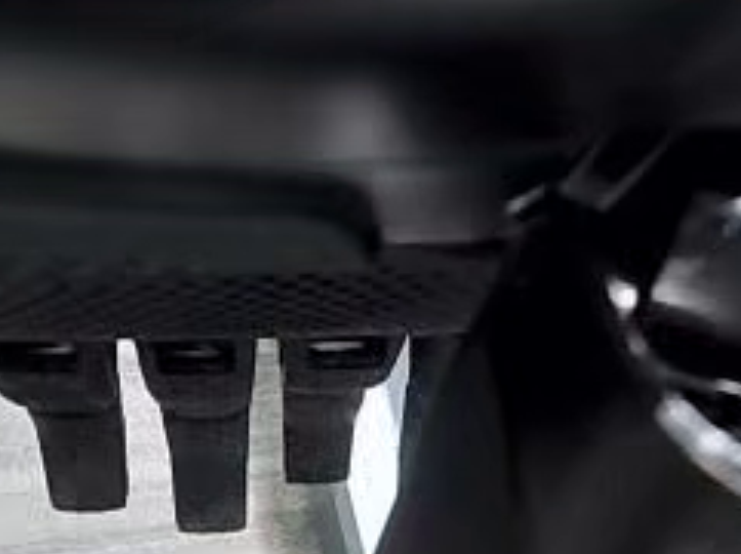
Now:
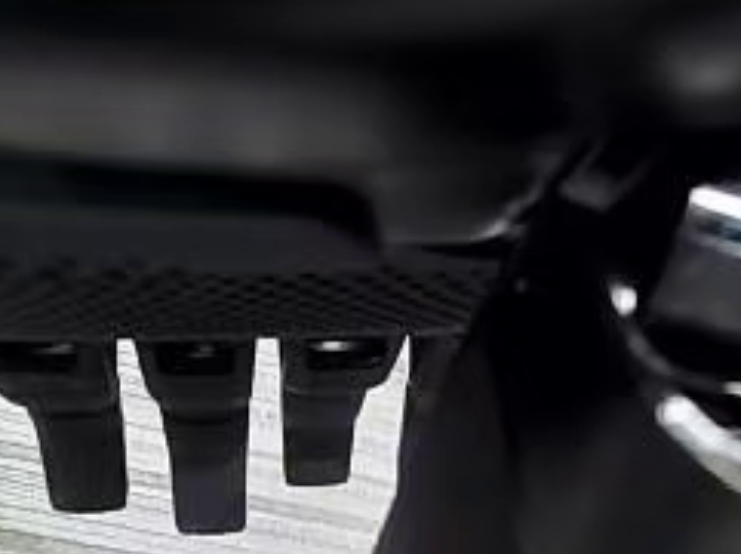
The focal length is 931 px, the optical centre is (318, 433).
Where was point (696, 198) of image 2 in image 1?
moved
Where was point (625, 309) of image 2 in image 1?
on the gripper
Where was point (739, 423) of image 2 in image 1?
on the gripper
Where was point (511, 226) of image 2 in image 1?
on the gripper
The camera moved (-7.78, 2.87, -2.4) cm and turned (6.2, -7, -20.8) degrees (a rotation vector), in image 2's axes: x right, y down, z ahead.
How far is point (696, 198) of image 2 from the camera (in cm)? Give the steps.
In image 1: it moved, so can't triangulate
Estimated depth ≈ 5.6 cm
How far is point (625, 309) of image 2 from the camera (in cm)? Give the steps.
In image 1: it moves with the camera, so can't triangulate
Estimated depth ≈ 6.1 cm
